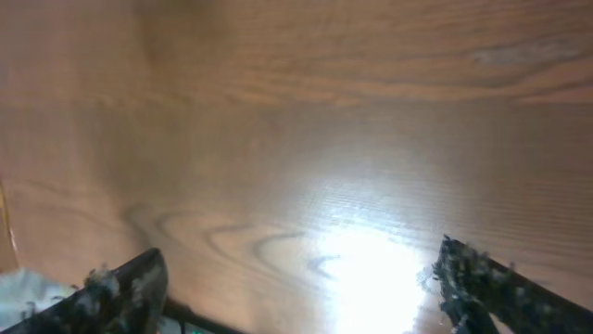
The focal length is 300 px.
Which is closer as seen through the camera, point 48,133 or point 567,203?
point 567,203

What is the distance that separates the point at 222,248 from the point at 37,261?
2.132ft

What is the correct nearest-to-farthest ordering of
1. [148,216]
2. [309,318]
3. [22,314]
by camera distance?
[309,318] < [148,216] < [22,314]

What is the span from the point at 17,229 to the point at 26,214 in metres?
0.085

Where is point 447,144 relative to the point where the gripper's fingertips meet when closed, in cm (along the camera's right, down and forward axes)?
(16.6, -5.8, 22.9)

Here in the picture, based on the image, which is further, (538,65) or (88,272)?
(88,272)

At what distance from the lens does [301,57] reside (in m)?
0.377

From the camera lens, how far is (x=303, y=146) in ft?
1.306

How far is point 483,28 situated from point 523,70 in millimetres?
56

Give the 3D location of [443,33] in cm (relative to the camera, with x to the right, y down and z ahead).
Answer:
(15.4, -13.5, 30.7)

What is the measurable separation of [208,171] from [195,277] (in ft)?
0.670

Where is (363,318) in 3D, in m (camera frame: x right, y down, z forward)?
(0.095, 0.207, 0.405)

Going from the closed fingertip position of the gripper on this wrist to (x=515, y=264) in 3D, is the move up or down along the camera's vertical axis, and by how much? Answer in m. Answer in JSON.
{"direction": "down", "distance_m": 0.070}

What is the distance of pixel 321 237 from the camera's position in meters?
0.410

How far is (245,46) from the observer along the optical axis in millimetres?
409

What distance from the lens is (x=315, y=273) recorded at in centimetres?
42.5

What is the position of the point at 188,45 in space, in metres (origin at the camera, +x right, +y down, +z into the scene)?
(-0.158, -0.179, 0.450)

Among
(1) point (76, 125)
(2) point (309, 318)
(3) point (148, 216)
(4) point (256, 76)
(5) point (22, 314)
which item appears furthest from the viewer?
(5) point (22, 314)

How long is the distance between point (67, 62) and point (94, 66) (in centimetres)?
8.3

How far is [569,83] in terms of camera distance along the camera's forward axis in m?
0.271

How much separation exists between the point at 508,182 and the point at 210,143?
0.386m

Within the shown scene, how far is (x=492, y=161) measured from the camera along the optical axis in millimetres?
308

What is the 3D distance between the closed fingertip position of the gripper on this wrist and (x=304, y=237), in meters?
0.336

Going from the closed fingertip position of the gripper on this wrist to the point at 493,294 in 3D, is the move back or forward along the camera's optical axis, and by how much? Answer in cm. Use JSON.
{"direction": "back", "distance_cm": 2.3}

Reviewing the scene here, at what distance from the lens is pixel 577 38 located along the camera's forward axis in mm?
264

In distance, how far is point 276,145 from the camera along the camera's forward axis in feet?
1.361

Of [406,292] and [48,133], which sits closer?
[406,292]
